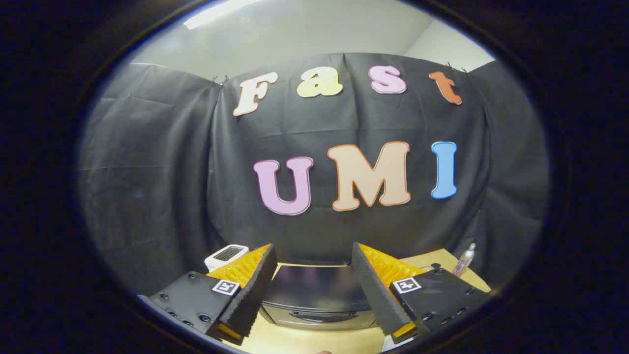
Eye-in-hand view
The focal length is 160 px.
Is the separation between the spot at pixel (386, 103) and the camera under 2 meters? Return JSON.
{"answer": true}
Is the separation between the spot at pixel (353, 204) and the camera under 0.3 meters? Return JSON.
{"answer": false}
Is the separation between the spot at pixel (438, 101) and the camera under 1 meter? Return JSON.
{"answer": true}
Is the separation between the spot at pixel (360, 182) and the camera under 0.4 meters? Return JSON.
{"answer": false}
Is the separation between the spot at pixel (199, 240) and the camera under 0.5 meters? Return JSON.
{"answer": false}
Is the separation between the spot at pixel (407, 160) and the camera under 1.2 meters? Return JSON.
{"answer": true}
